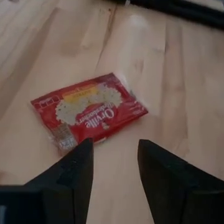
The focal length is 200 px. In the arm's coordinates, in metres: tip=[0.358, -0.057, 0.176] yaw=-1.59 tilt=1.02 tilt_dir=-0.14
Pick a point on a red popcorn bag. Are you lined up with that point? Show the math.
Red popcorn bag: at (87, 113)
Going straight down, the gripper lands at: (81, 216)
Error right in the picture: about -0.001 m
Error up in the picture: about 0.144 m
Picture right, in the arm's axes = (cos(yaw), sin(yaw)) = (cos(-1.59), sin(-1.59)) = (-0.019, -1.000)
Picture up, in the arm's axes = (-sin(yaw), cos(yaw)) = (1.000, -0.019)
Move = error right * picture right + error up * picture up = -0.001 * (-0.019, -1.000) + 0.144 * (1.000, -0.019) = (0.144, -0.002) m
Goal = tip + move = (0.358, -0.057) + (0.144, -0.002) = (0.502, -0.059) m
Length of the move = sqrt(0.144^2 + (-0.002)^2) = 0.144 m
Lined up (within 0.02 m)? 0.144 >= 0.02, so no
